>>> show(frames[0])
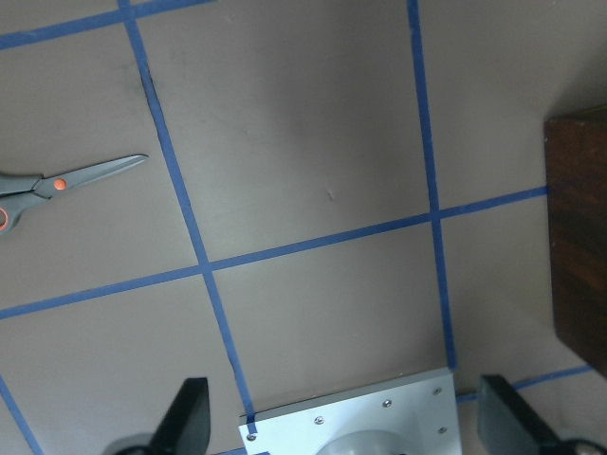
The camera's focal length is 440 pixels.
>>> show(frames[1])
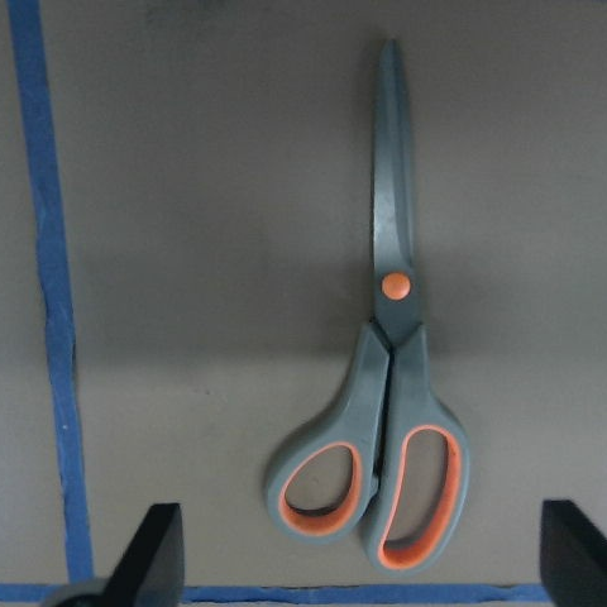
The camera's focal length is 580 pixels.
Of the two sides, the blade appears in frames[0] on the left.
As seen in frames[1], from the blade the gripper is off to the left.
